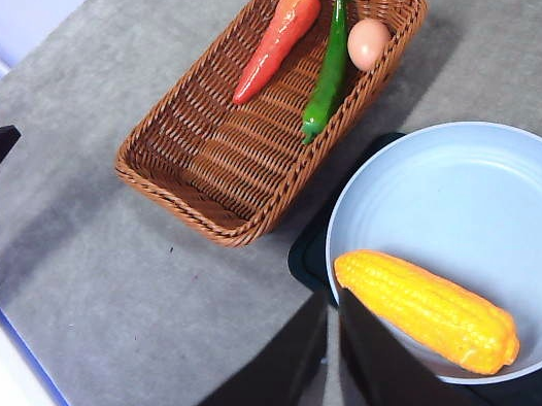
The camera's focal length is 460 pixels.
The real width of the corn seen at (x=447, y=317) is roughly 43 millimetres.
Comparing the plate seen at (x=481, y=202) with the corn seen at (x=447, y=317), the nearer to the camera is the corn.
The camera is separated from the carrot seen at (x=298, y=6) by 472 millimetres.
